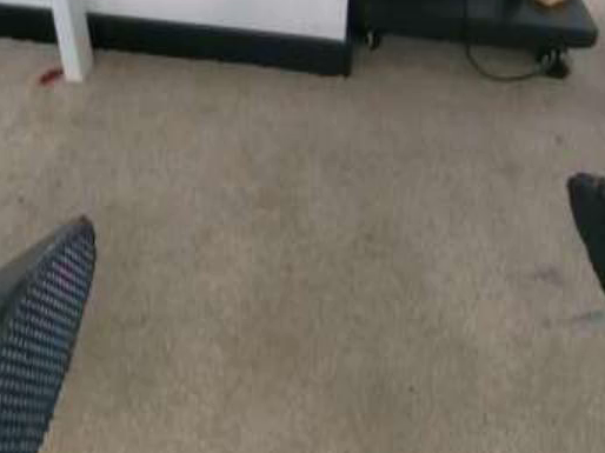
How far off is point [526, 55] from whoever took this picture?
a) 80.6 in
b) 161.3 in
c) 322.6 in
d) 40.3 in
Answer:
d
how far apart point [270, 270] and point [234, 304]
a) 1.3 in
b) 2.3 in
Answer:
b
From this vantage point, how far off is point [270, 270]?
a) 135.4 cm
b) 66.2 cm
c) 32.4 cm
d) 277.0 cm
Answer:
b
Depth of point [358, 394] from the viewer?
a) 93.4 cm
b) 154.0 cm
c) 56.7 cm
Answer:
c
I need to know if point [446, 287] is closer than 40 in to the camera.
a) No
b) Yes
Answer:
b
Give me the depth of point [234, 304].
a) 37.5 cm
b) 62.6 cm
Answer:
b
